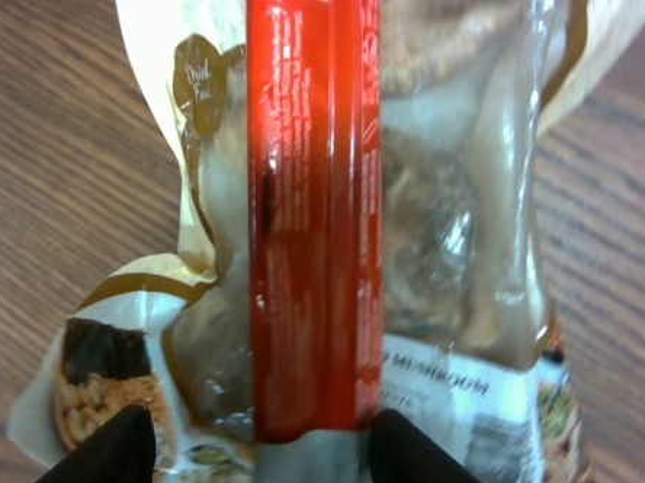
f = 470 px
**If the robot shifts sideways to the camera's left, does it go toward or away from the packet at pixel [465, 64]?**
away from

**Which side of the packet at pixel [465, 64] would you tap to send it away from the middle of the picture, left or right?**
left

